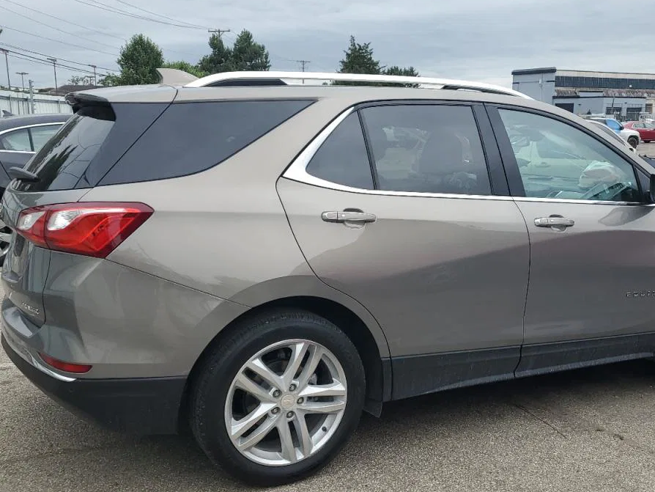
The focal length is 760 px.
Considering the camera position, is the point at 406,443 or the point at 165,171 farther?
the point at 406,443

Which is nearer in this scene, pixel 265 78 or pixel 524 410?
pixel 265 78

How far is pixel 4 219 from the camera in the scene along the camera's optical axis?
148 inches

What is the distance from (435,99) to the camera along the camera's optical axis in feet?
12.7

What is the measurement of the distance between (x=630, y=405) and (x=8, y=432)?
3461 mm

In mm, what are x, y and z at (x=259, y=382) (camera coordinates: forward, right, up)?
(3301, -295, -594)

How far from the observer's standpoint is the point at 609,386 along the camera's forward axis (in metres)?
4.67

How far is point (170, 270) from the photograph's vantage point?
305 cm

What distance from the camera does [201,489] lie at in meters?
3.39

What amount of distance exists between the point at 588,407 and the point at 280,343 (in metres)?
2.11

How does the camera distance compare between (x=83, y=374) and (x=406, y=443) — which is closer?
(x=83, y=374)

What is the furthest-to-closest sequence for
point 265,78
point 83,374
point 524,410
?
point 524,410 > point 265,78 > point 83,374

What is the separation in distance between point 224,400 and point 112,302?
1.99 ft

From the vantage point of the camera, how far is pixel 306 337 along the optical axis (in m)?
3.28

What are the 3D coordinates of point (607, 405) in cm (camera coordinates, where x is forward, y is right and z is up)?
(434, 164, -94)

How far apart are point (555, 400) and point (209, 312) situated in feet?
7.76

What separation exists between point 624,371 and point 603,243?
1.37 meters

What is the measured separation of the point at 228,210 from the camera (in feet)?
10.4

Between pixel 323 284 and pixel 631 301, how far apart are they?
6.43 ft

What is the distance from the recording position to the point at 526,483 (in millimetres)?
3388

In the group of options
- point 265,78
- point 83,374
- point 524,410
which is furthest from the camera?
point 524,410

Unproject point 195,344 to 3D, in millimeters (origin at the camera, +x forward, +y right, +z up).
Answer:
(3106, -537, -401)

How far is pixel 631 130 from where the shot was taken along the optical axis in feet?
128
